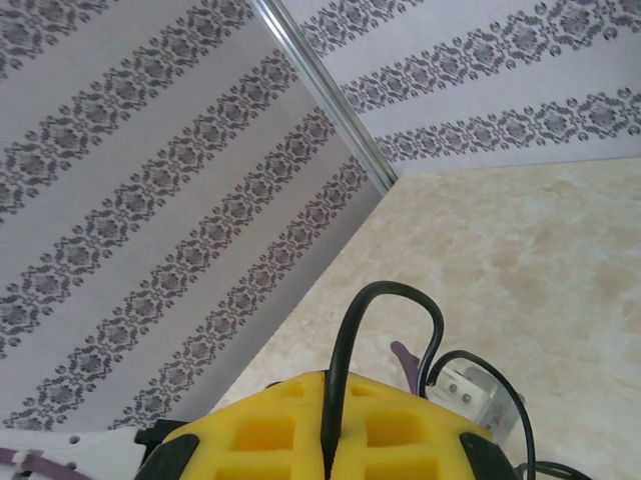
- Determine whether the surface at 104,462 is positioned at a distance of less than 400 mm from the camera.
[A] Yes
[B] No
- A
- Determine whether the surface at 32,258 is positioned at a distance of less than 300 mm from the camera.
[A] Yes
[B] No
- B
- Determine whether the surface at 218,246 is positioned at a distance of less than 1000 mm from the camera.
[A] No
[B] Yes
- B
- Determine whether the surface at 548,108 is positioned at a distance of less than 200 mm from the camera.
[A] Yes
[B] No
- B
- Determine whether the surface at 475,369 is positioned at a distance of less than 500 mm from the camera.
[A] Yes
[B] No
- A
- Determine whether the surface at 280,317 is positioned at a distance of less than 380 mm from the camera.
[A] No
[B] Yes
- A
